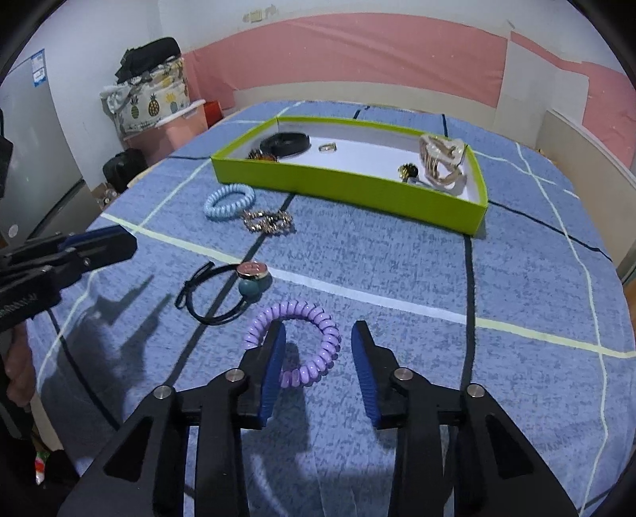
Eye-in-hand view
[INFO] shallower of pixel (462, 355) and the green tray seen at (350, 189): pixel (462, 355)
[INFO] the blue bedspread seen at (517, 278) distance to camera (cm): 15.0
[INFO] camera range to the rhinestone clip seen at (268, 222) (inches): 7.8
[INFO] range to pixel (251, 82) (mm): 1293
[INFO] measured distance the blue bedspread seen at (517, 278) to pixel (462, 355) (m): 0.093
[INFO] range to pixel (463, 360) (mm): 118
